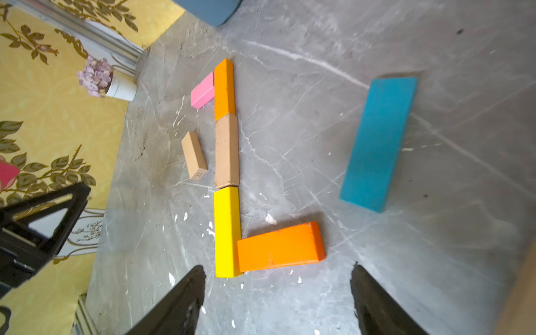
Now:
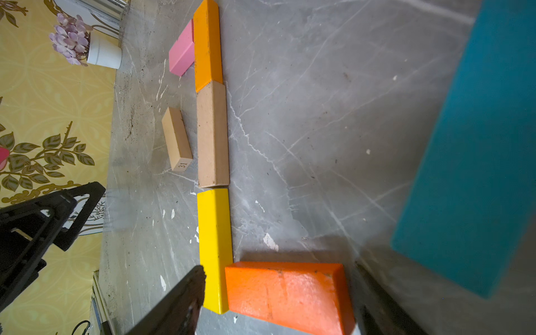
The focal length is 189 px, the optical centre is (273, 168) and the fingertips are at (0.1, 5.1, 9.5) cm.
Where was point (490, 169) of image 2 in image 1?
[377, 154]
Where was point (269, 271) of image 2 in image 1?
[271, 232]
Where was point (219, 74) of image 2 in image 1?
[233, 108]
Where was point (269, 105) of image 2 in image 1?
[270, 129]
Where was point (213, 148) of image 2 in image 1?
[228, 158]
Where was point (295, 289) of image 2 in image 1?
[288, 239]
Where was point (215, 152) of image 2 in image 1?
[230, 161]
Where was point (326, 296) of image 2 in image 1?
[307, 237]
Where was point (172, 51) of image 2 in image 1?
[195, 91]
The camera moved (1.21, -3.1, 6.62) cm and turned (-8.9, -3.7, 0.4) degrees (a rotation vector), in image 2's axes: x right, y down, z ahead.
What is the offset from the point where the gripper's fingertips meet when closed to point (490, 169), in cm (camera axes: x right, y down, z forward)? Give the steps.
Same point in image 1: (377, 154)
Lens distortion: small
Corrected for the turn = (377, 154) rotated by (8.9, 3.7, -0.4) degrees = (396, 122)
Parallax in x = 396 - 490 = -94 px
Pixels from centre = 396 - 273 = 123 px
Depth = (focal length * move right - pixels from centre * move ahead) / parallax = (189 * 1.21 - 123 * 6.62) / (-94) = (228.69 - 814.26) / (-94) = -585.57 / (-94) = 6.2 cm
Right of the camera = (x - centre x) * depth / focal length = (490 - 273) * 6.2 / 189 = 7.1 cm
Down from the camera = (y - centre y) * depth / focal length = (169 - 168) * 6.2 / 189 = 0.0 cm
Offset = (right, down, depth) - fingertips = (7.1, 0.0, 6.2) - (0.1, 5.1, 9.5) = (7.0, -5.1, -3.3) cm
Would the fingertips close on that exact spot? no
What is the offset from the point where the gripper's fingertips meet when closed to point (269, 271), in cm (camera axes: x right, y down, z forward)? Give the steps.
Same point in image 1: (271, 232)
Lens distortion: small
Corrected for the turn = (271, 232) rotated by (8.9, 3.7, -0.4) degrees = (283, 201)
Parallax in y = 201 - 271 = -70 px
Pixels from centre = 201 - 168 = 33 px
Depth = (focal length * move down - pixels from centre * move ahead) / parallax = (189 * (-3.1) - 33 * 6.62) / (-70) = (-585.9 - 218.46) / (-70) = -804.36 / (-70) = 11.5 cm
Right of the camera ≈ -0.3 cm
Down from the camera ≈ 5.8 cm
Offset = (right, down, depth) - fingertips = (-0.3, 5.8, 11.5) - (0.1, 5.1, 9.5) = (-0.4, 0.7, 2.0) cm
Would the fingertips close on that exact spot? maybe
